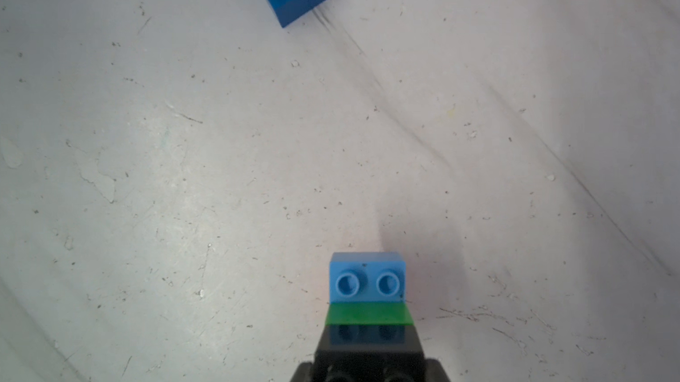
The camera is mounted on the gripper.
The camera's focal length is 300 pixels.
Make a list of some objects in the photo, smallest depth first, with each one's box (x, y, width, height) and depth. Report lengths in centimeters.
- blue toy brick: [328, 325, 77, 21]; 9.2 cm
- green toy brick: [326, 302, 87, 23]; 10.9 cm
- blue toy brick: [329, 252, 76, 51]; 11.8 cm

